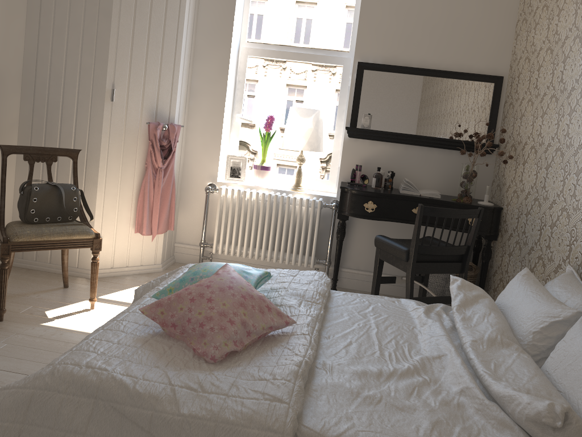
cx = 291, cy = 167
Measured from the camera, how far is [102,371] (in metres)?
1.32

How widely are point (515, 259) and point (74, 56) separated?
312 cm

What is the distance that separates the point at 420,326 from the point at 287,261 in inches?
75.1

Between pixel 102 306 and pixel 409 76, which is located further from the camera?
pixel 409 76

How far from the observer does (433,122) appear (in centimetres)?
373

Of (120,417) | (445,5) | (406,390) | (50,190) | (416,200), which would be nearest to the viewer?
(120,417)

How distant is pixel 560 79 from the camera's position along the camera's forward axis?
269 cm

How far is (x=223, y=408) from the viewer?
1221 millimetres

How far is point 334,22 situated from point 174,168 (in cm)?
172

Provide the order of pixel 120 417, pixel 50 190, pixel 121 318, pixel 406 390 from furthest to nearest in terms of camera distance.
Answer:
pixel 50 190 > pixel 121 318 > pixel 406 390 > pixel 120 417

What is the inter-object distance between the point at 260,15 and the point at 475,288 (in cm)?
286

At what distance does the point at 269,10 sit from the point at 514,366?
331cm

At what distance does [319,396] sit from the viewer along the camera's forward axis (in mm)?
1366

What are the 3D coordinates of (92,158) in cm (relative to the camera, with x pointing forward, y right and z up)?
(340, -135, 6)

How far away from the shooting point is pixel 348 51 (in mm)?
4058

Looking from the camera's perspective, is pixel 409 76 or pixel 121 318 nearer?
pixel 121 318

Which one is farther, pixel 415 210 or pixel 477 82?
pixel 477 82

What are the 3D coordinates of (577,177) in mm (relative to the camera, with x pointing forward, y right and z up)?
(2344, 1340, -46)

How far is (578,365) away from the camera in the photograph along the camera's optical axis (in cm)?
144

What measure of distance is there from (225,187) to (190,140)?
18.6 inches

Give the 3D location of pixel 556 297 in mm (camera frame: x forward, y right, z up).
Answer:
(1966, 1040, -507)

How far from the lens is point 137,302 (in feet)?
6.06

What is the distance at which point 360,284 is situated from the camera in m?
3.88
